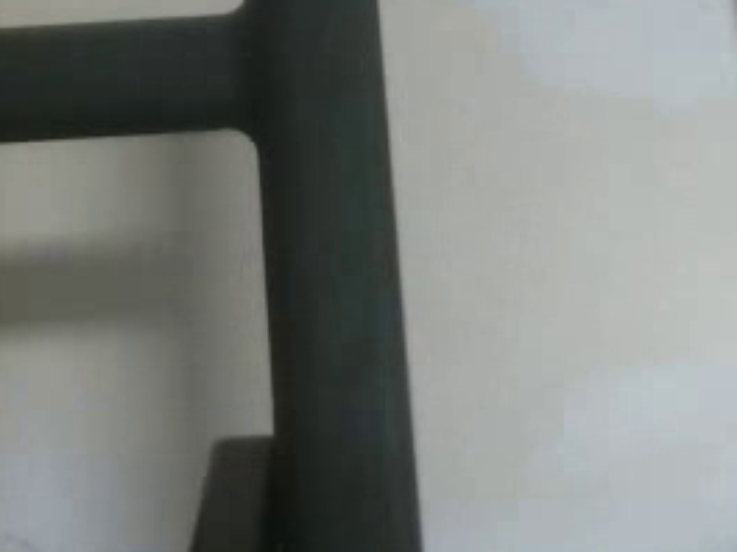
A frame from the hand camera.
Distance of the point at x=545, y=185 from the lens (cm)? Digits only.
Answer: 26.0
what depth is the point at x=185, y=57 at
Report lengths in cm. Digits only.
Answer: 17.7
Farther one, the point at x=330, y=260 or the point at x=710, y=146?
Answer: point at x=710, y=146
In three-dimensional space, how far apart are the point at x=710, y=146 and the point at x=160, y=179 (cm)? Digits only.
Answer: 8.6
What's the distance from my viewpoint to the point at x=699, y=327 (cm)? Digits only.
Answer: 25.7
